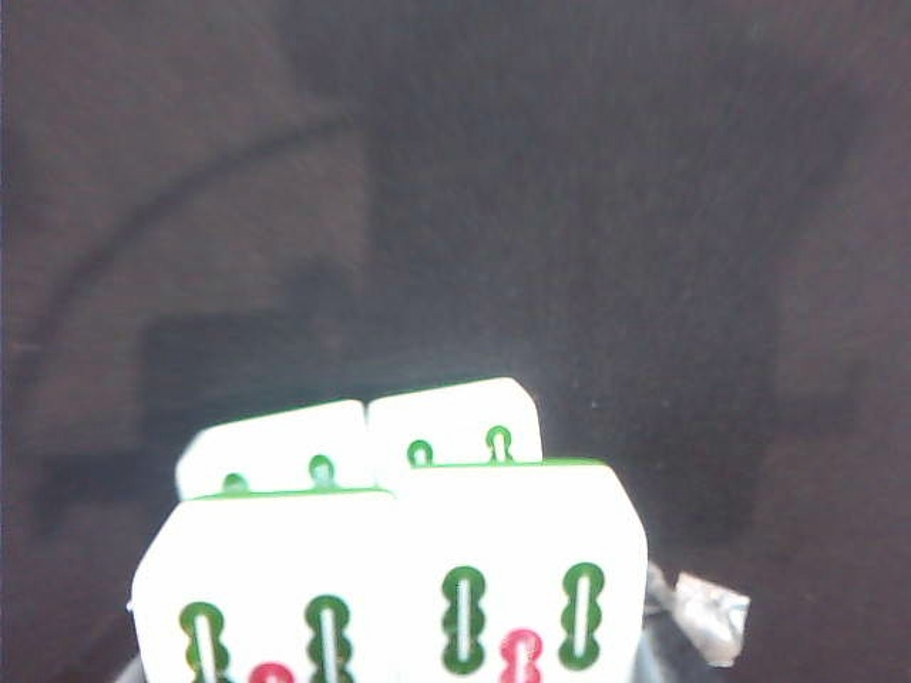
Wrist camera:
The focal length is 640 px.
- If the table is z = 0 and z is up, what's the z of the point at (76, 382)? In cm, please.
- Measured up from the table, the point at (76, 382) is at 0.0 cm.
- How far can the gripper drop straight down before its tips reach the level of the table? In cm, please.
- To bring its tips level with the table, the hand must descend 5.3 cm.
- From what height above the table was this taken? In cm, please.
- The camera is 14.0 cm above the table.
